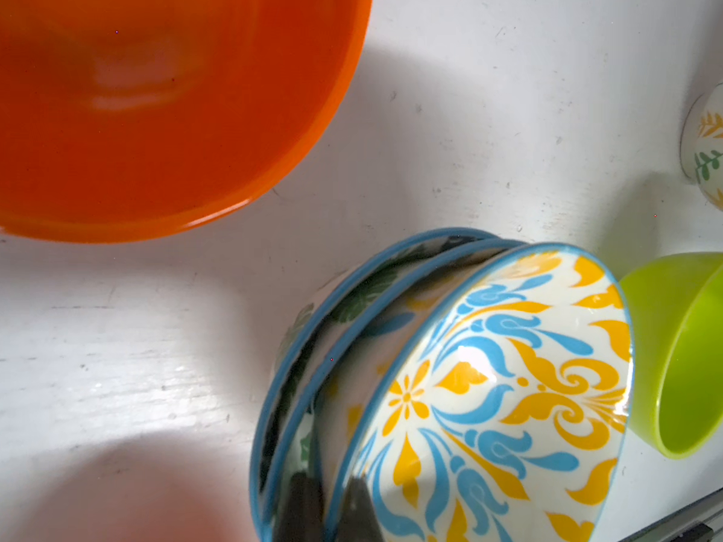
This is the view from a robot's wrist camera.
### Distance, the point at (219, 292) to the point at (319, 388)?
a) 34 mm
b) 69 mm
b)

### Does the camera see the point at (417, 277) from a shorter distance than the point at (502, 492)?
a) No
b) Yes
b)

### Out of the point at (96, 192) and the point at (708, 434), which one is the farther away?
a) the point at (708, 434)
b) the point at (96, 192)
a)

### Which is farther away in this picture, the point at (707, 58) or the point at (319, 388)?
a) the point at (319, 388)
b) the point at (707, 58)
b)

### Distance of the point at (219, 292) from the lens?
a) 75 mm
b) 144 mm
b)

